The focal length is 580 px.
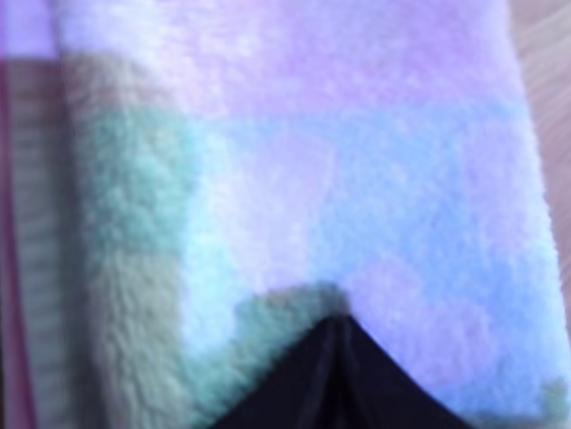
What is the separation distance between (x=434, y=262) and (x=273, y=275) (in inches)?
1.55

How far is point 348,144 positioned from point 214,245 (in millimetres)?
41

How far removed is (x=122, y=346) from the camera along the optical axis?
11.1 cm

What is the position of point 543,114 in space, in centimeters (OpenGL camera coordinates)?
(7.9, 3.0, -17.5)

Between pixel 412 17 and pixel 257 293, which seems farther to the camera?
pixel 412 17

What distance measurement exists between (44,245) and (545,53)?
15.3cm

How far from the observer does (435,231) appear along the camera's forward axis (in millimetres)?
138

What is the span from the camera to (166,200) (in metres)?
0.12

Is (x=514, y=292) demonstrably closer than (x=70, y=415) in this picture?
No

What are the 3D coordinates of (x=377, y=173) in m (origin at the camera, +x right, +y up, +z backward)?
(0.022, 0.010, -0.138)

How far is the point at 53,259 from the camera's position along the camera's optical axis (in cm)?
11.5

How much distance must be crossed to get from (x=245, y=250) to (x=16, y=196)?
1.79 inches

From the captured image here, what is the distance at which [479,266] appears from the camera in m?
0.14

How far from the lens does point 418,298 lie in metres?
0.13

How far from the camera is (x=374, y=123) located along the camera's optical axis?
14.0cm

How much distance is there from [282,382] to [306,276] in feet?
0.10

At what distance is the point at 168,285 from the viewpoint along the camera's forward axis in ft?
0.38

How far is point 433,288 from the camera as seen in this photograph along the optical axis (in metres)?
0.14

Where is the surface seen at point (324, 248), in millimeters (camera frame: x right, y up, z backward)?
(9, -8, -130)

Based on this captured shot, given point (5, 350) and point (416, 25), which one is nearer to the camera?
point (5, 350)
